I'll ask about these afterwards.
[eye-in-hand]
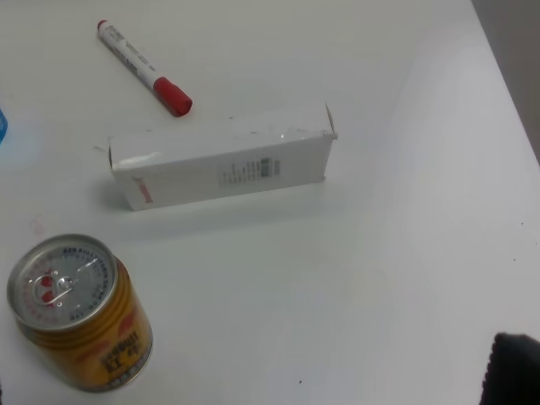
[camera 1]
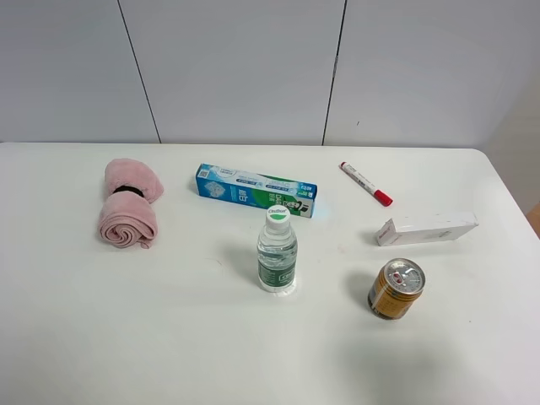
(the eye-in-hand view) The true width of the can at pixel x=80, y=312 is 6.2 cm.
